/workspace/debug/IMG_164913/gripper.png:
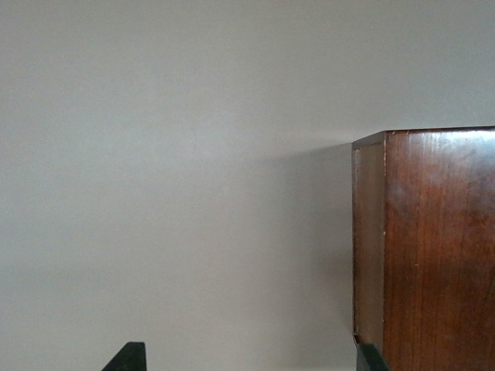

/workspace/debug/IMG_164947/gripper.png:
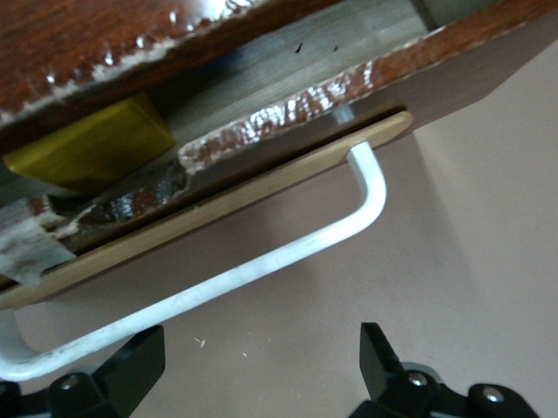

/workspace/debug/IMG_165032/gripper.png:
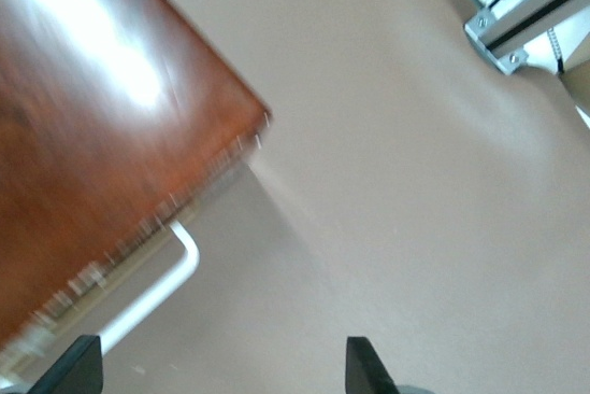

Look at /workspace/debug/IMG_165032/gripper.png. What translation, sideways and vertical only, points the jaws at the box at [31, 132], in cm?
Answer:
left by 12 cm / up by 10 cm
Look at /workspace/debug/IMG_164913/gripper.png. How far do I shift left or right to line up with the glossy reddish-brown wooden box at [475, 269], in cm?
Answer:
right by 24 cm
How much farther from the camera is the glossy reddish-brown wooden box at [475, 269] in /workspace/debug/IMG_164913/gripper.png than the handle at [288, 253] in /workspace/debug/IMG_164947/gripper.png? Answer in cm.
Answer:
28 cm
